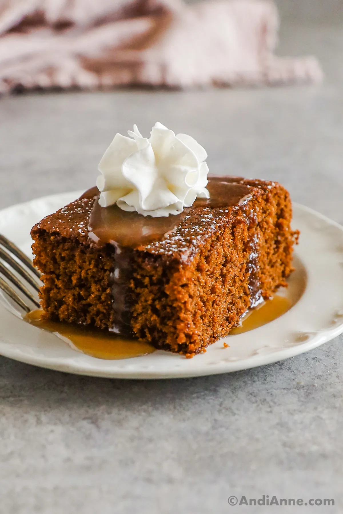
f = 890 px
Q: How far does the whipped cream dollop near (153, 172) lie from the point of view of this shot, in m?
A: Approximately 0.342 m
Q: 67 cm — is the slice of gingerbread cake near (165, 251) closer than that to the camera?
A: Yep
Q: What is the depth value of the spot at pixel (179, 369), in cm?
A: Approximately 28.9 cm
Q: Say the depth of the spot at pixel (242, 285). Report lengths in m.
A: Approximately 0.346 m
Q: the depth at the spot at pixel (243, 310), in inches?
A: Approximately 13.6 in
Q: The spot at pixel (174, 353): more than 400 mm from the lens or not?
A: Nope
